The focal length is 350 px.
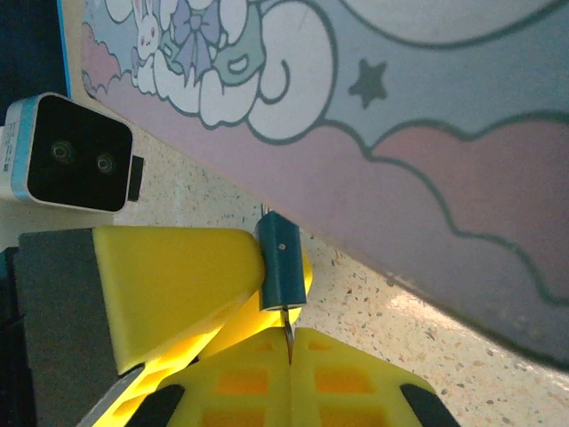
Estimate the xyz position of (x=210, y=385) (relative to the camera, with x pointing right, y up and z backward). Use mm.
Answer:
(-14, -32, -65)

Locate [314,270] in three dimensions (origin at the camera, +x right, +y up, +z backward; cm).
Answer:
(1.4, -2.7, -17.7)

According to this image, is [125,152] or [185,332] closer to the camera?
[185,332]

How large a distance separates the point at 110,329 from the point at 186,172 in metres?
0.207

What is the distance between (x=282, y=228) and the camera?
86 mm

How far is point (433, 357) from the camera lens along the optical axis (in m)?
0.133

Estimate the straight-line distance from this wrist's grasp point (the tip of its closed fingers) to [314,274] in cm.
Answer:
8.6

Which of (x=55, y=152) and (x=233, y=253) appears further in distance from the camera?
(x=55, y=152)

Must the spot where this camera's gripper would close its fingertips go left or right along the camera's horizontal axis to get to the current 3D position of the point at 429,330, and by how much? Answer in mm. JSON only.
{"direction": "right", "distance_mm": 54}

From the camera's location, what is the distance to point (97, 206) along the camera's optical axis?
0.148 meters

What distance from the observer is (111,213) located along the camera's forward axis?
6.08 inches

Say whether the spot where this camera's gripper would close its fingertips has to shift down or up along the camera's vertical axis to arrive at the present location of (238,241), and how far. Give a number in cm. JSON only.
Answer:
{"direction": "up", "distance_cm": 2.8}

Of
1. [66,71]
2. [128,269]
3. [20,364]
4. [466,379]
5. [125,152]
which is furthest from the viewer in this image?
[66,71]

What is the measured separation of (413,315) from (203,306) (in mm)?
93

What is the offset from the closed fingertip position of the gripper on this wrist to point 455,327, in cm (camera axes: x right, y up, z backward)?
(6.0, -0.5, -3.2)

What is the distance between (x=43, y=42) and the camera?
0.540 m

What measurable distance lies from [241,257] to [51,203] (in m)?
0.094

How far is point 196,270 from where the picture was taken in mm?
82

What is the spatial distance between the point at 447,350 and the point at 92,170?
0.523 feet

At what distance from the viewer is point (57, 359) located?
80 mm

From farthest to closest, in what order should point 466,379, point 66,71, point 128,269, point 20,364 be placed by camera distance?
point 66,71
point 466,379
point 20,364
point 128,269

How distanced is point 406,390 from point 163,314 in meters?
0.051

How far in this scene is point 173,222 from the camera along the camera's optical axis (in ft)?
0.981

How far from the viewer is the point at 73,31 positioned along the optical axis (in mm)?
456

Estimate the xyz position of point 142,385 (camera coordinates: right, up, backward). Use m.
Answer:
(-0.033, -0.039, -0.081)

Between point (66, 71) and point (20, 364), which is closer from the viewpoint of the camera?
point (20, 364)

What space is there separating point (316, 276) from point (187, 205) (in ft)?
0.462
